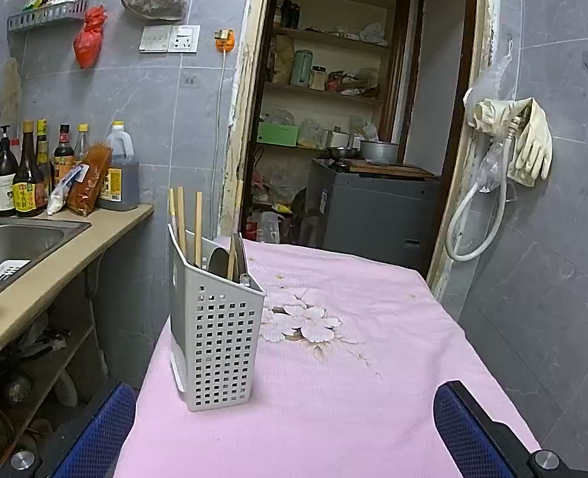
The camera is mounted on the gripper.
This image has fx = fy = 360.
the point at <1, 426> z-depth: 488 millimetres
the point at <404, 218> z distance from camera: 1489 millimetres
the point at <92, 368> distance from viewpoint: 1076 millimetres
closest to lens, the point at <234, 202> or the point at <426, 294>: the point at <426, 294>
